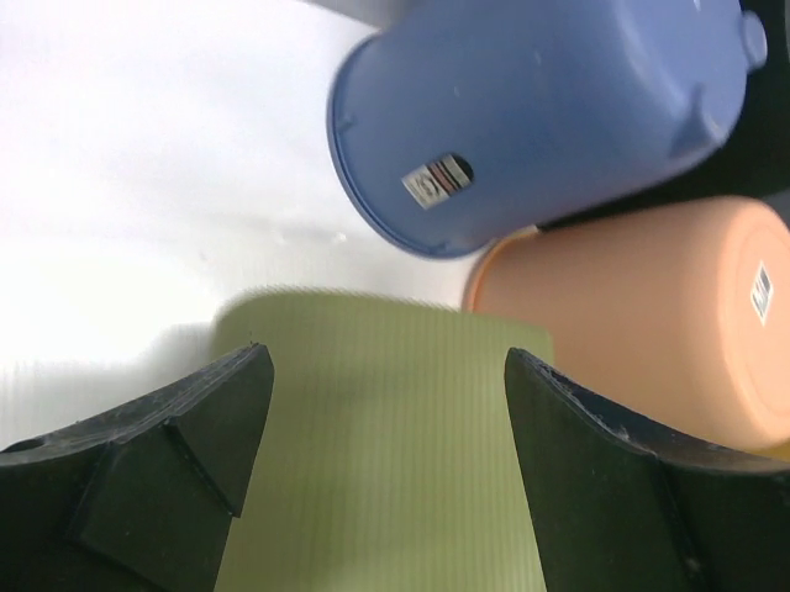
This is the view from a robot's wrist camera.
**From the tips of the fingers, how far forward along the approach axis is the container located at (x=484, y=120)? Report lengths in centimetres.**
Around 21.9 centimetres to go.

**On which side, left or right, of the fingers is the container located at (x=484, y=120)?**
I'm going with right.

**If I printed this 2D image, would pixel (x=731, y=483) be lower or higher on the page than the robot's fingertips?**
Pixel (x=731, y=483) is lower in the 2D image.

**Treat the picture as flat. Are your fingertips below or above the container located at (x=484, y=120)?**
The fingertips appear below the container located at (x=484, y=120) in the picture.

